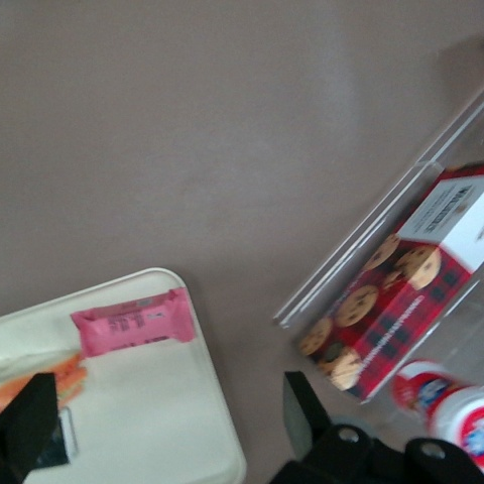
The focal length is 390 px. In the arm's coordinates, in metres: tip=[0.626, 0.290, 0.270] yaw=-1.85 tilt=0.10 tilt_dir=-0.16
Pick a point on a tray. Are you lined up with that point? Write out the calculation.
Tray: at (151, 420)
Spot straight below the gripper: (194, 283)
Gap right in the image ≈ -0.051 m
Gap up in the image ≈ -0.156 m
Image right, in the arm's axes = (cos(yaw), sin(yaw)) = (cos(-1.85), sin(-1.85)) = (-0.276, -0.961)
Image up, in the arm's axes = (-sin(yaw), cos(yaw)) = (0.961, -0.276)
Move = gap right * image right + gap up * image up = -0.051 * (-0.276, -0.961) + (-0.156) * (0.961, -0.276) = (-0.136, 0.092) m
New position = tip + move = (0.626, 0.290) + (-0.136, 0.092) = (0.490, 0.382) m
Distance to move = sqrt((-0.136)^2 + 0.092^2) = 0.164 m
Lined up (within 0.02 m)? 0.164 >= 0.02, so no
